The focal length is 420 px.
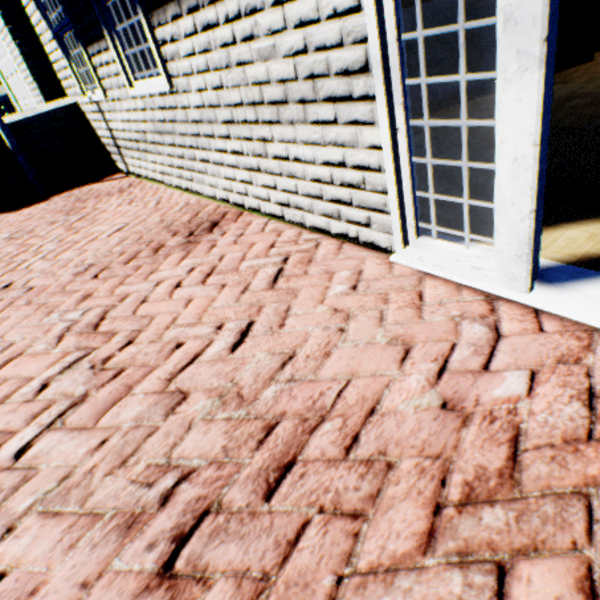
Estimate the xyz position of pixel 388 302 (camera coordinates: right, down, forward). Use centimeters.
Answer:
(45, 1, 219)

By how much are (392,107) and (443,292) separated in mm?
919

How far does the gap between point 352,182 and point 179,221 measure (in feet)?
6.82

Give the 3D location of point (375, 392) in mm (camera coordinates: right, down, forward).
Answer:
(300, 370, 1712)

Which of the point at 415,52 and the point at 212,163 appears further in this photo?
the point at 415,52

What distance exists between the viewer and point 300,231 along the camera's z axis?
316 centimetres

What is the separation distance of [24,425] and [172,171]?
3221 millimetres

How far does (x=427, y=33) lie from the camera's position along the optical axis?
4.16 meters

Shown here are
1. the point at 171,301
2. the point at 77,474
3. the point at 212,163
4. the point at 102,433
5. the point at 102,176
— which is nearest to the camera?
the point at 77,474

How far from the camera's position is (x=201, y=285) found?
276cm

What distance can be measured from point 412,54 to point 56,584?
484 cm

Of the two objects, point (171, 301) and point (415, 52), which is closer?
point (171, 301)

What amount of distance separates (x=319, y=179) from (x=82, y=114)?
5.38 meters

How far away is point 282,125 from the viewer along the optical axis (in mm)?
2591

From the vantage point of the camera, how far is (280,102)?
2498 millimetres

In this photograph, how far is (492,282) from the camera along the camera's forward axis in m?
1.95

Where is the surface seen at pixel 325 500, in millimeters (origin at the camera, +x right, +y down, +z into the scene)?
(80, 647, 1383)

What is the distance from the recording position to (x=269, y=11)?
2180 mm

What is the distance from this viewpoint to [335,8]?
6.11 feet

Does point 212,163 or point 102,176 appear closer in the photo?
point 212,163

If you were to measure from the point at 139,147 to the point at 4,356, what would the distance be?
327 cm

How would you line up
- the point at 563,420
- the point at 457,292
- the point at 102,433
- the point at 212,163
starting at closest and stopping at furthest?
the point at 563,420 < the point at 102,433 < the point at 457,292 < the point at 212,163

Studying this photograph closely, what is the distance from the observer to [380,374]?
1.79 meters
